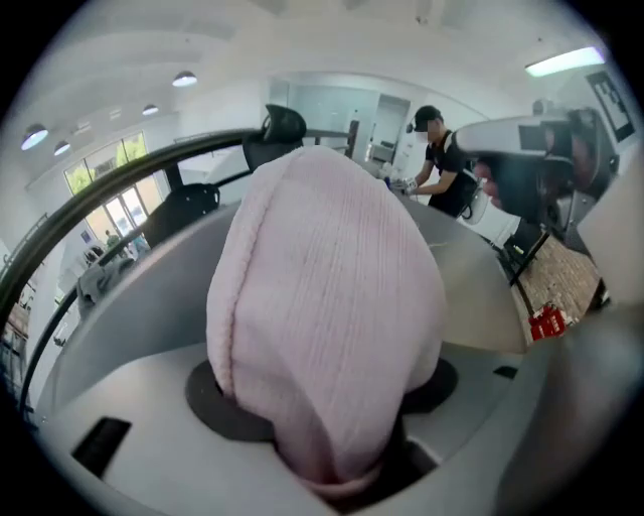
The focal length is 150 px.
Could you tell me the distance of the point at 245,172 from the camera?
734 millimetres

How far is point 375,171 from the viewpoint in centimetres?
129.2

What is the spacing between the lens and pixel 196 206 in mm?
422

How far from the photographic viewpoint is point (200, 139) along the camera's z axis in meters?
0.427
